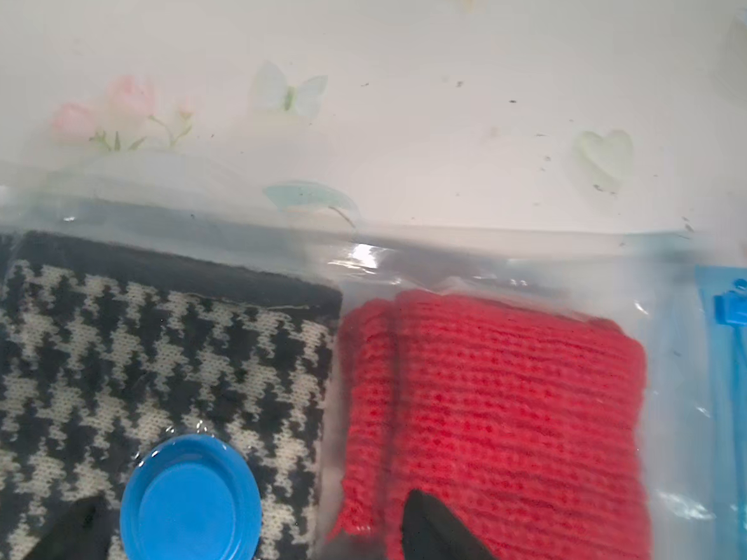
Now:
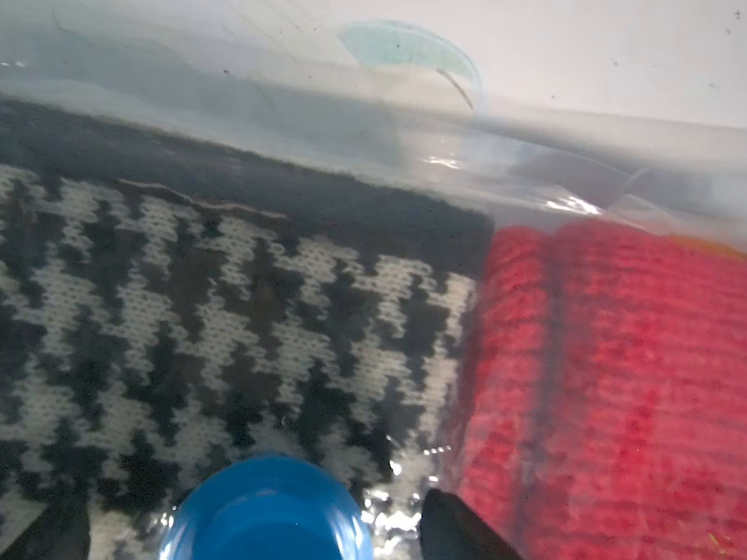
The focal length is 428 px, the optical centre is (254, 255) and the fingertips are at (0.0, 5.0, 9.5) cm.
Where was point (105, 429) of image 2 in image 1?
[97, 415]
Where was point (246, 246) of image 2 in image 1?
[182, 307]
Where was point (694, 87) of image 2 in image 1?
[522, 206]
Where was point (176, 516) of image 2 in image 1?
[135, 474]
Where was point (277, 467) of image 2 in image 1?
[198, 441]
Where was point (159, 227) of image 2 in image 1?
[135, 298]
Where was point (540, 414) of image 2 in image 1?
[393, 423]
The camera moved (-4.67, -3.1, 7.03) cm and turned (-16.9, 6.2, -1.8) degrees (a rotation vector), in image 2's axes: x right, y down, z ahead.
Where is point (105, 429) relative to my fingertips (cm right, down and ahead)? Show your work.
Same point in image 1: (97, 415)
Lens distortion: small
Without the rotation = (97, 415) rotated by (16.9, -6.2, 1.8) degrees = (51, 280)
Shift in y = 280 - 429 = -149 px
Pixels from centre = 280 - 255 = 25 px
Depth = (focal length × move down - pixels from centre × move ahead) / shift = (428 × (-3.1) - 25 × 7.03) / (-149) = (-1326.8 - 175.75) / (-149) = -1502.55 / (-149) = 10.1 cm
Right of the camera ≈ -3.5 cm
Down from the camera ≈ 3.8 cm
From the fingertips = (right, down, depth) - fingertips = (-3.5, 3.8, 10.1) - (0.0, 5.0, 9.5) = (-3.5, -1.2, 0.6) cm
Between the fingers? maybe
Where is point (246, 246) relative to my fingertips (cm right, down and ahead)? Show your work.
Same point in image 1: (182, 307)
Lens distortion: small
Without the rotation = (182, 307) rotated by (16.9, -6.2, 1.8) degrees = (132, 176)
Shift in x = 132 - 246 = -114 px
Pixels from centre = 132 - 254 = -122 px
Depth = (focal length × move right - pixels from centre × move ahead) / shift = (428 × (-4.67) - (-122) × 7.03) / (-114) = (-1998.76 - (-857.66)) / (-114) = -1141.1 / (-114) = 10.0 cm
Right of the camera = (x - centre x) × depth / focal length = (246 - 254) × 10.0 / 428 = -0.2 cm
Down from the camera = (y - centre y) × depth / focal length = (246 - 255) × 10.0 / 428 = -0.2 cm
From the fingertips = (right, down, depth) - fingertips = (-0.2, -0.2, 10.0) - (0.0, 5.0, 9.5) = (-0.2, -5.2, 0.5) cm
Between the fingers? no
